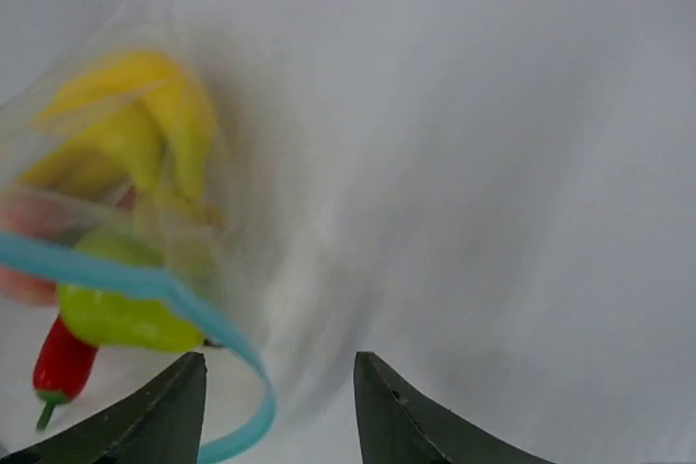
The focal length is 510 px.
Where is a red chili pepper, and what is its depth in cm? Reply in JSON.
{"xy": [64, 361], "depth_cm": 29.2}
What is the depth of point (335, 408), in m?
0.270
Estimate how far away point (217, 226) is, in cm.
30.6
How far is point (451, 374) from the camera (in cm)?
24.2
